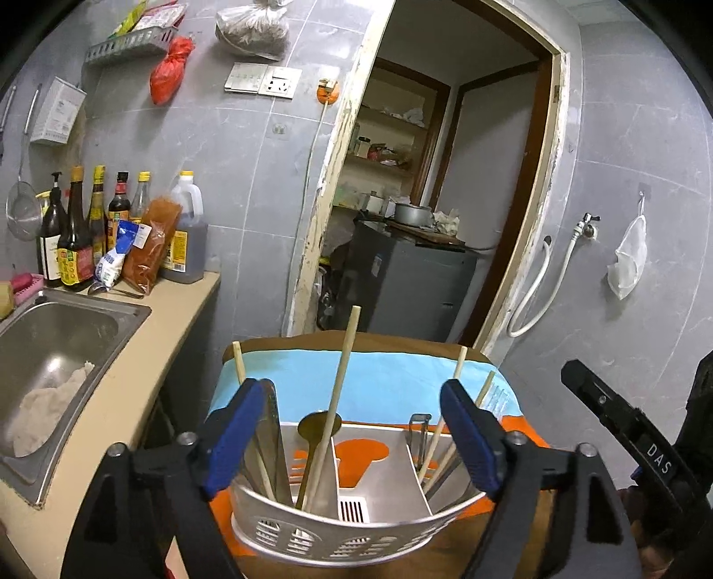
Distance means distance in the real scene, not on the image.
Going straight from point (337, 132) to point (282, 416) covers 61.4 centimeters.
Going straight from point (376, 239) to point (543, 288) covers 77.5 centimeters.
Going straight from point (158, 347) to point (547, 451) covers 45.5 centimeters.
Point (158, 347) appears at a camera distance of 34.2 centimeters.
